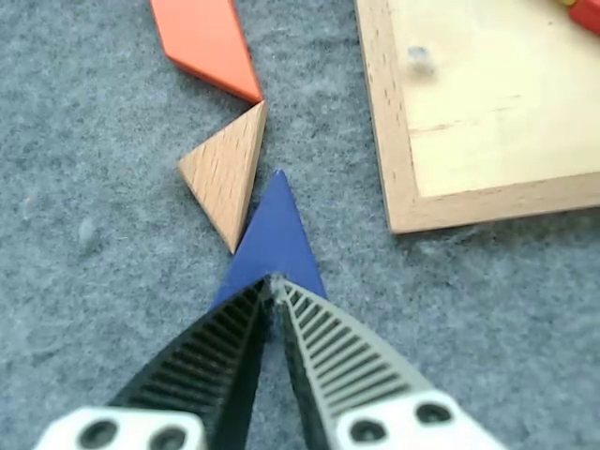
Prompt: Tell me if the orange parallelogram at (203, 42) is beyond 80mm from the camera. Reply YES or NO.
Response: YES

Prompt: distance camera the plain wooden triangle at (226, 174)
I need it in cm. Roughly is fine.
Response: Around 13cm

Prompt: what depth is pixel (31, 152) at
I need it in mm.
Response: Around 150mm

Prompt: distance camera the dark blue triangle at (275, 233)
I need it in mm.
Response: Around 130mm

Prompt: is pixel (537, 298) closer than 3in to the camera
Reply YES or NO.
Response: NO

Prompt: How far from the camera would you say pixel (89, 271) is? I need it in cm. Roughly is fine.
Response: Around 14cm

